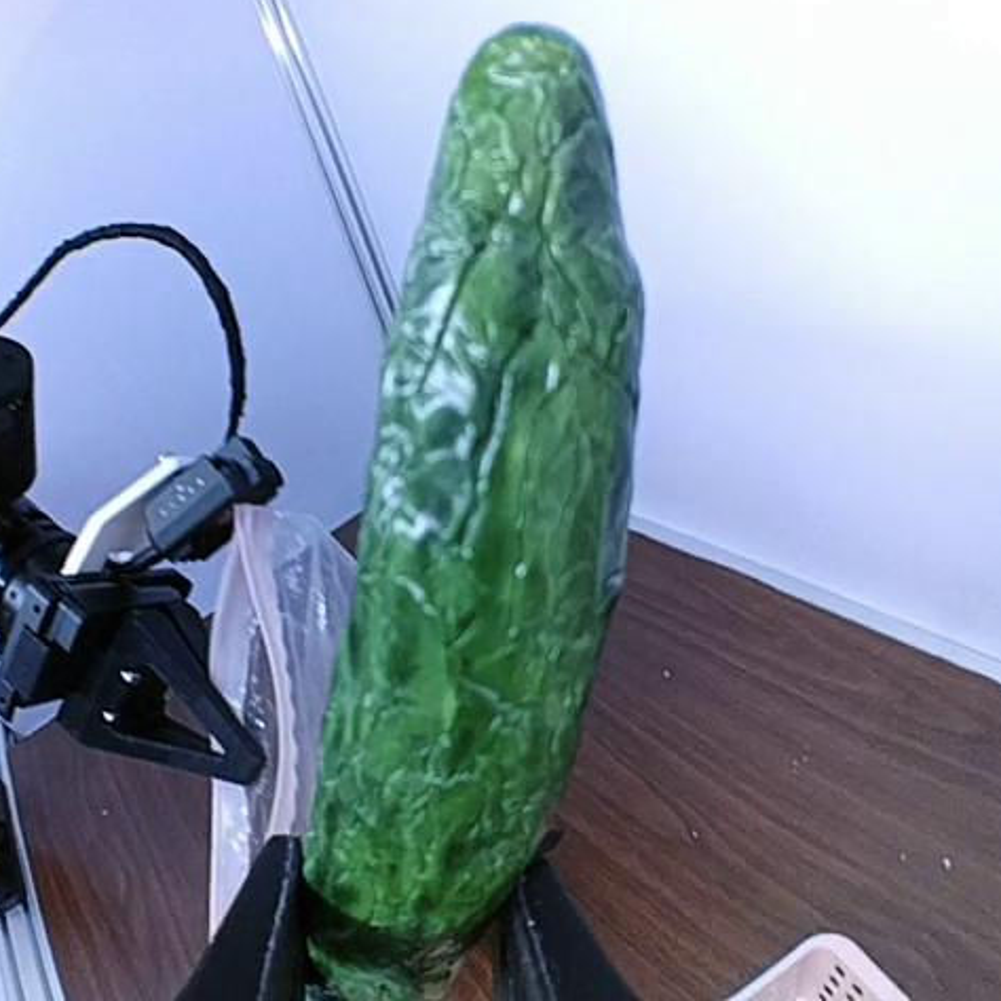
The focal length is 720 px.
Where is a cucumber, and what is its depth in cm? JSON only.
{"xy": [490, 545], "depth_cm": 5.9}
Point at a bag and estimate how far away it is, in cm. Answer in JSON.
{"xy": [286, 600], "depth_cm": 28.0}
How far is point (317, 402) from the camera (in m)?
0.94
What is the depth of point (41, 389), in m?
0.73
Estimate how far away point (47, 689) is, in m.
0.26
